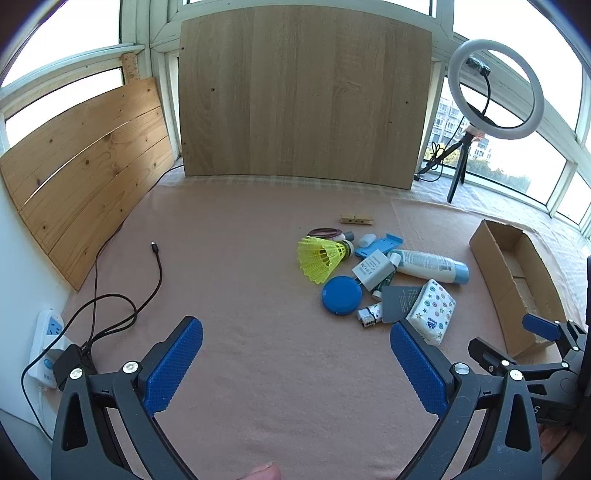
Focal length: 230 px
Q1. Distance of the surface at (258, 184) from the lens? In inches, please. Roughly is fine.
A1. 18 in

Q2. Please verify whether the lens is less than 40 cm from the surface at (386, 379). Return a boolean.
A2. True

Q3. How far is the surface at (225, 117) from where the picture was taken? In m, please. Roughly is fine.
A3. 0.41 m

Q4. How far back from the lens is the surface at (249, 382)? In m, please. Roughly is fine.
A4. 0.21 m

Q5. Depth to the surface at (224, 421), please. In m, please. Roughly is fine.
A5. 0.17 m

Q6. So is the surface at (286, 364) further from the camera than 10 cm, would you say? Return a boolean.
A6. True

